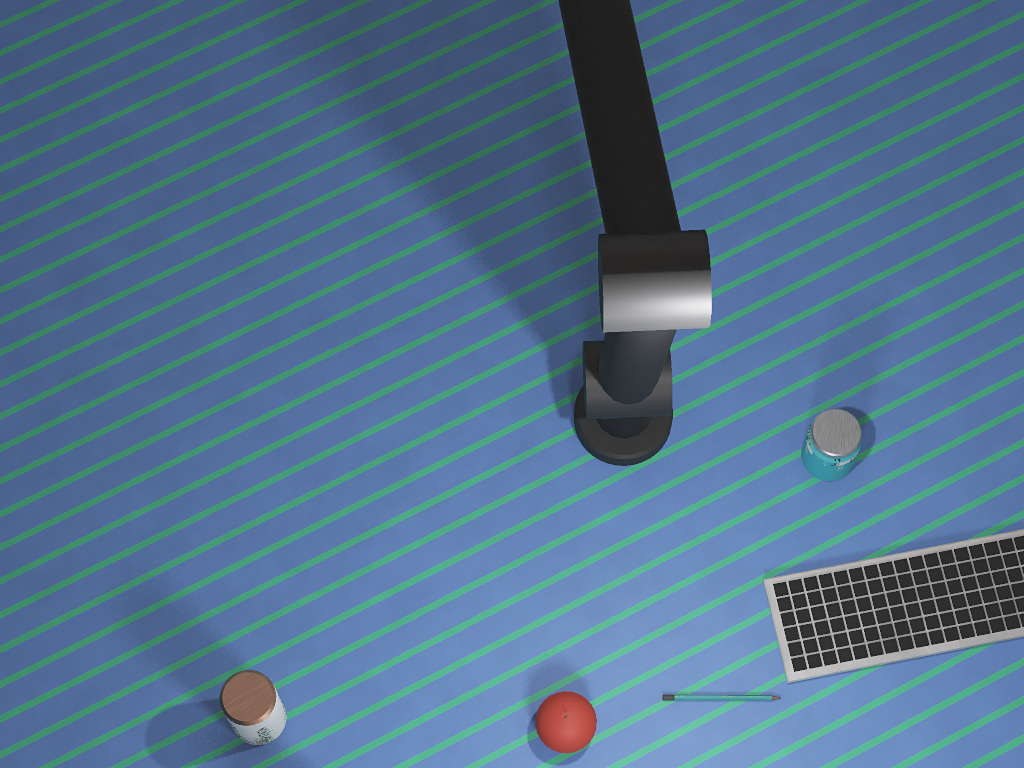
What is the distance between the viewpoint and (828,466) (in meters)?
2.819

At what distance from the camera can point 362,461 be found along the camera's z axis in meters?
2.894

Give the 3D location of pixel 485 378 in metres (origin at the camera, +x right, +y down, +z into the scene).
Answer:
(-0.034, -0.007, 2.930)

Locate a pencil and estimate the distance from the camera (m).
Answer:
[720,697], 2.778 m

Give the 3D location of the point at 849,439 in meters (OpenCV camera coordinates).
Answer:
(0.410, 0.067, 2.792)

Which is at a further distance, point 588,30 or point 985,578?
point 985,578

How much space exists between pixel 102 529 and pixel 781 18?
3.706 feet

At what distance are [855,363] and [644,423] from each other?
29.8cm

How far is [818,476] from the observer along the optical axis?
286.4 centimetres

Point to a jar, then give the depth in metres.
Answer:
(831, 444), 2.791 metres

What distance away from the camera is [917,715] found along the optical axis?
9.101 feet

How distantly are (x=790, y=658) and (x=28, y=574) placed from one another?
94.3 centimetres

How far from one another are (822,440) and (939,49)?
62.6cm

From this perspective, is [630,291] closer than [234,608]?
Yes

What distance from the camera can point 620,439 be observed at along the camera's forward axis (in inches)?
112.71

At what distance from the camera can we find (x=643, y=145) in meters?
2.251

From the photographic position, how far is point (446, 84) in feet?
10.092

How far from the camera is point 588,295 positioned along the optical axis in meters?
2.968

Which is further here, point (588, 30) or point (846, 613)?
point (846, 613)
